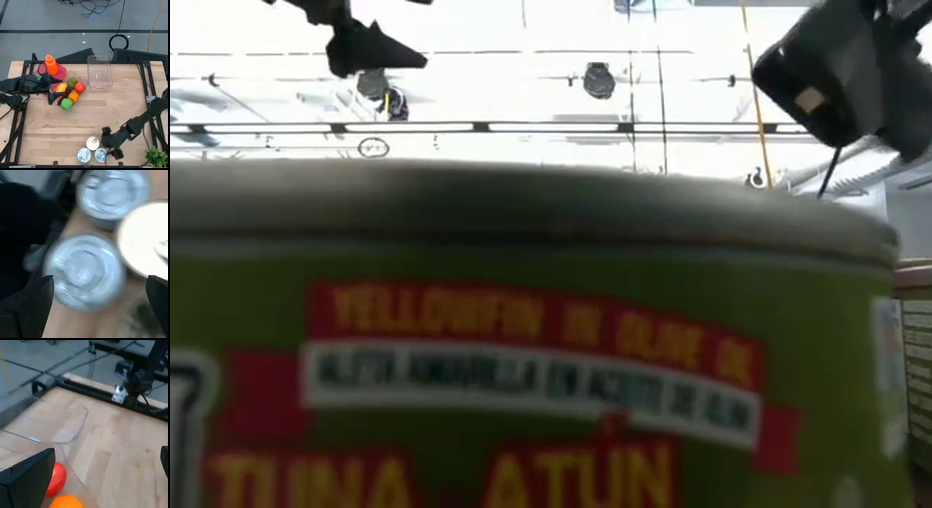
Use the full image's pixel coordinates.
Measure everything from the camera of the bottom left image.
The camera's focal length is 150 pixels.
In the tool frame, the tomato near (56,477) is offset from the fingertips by 0.083 metres to the left, 0.141 metres down and 0.146 metres forward.
